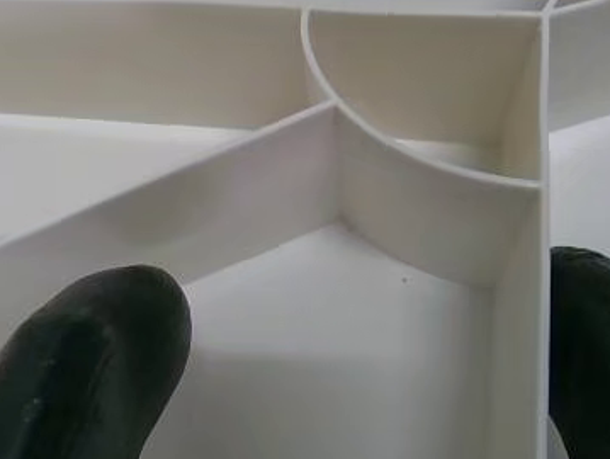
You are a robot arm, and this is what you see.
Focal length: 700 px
Operator: I'd like the distance from the camera to pixel (364, 369). Give it in cm.
Robot: 11.3
Operator: I'd like the distance from the camera to pixel (111, 454). Give it in cm.
Robot: 7.2
Operator: I'd like the distance from the camera to pixel (248, 262). Give it in cm.
Robot: 12.2
Operator: I'd like the distance from the camera to pixel (226, 288). Give it in cm.
Robot: 12.0
Operator: I'd like the distance from the camera to pixel (133, 36). Give it in cm.
Robot: 12.5
Operator: I'd like the distance from the camera to pixel (180, 322). Give it in cm.
Robot: 9.3
Operator: Pixel (248, 262) and pixel (111, 454): distance? Give it in cm.
Robot: 5.4
